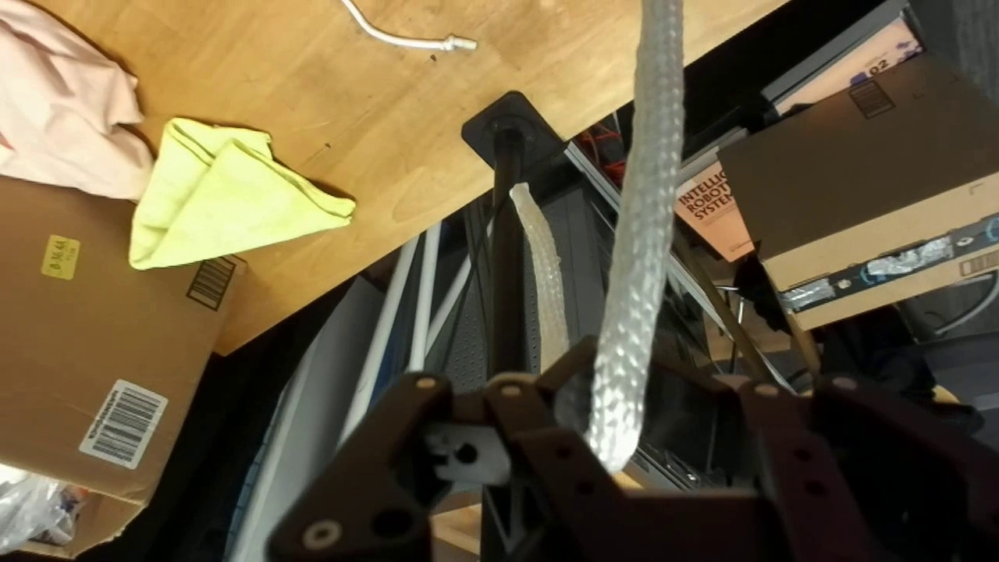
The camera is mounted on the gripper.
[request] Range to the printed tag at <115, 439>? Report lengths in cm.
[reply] 54.2 cm.
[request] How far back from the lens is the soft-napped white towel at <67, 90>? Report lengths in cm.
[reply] 49.2 cm.
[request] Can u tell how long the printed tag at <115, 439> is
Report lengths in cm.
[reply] 7.4 cm.
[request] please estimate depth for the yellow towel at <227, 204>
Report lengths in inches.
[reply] 23.9 in.
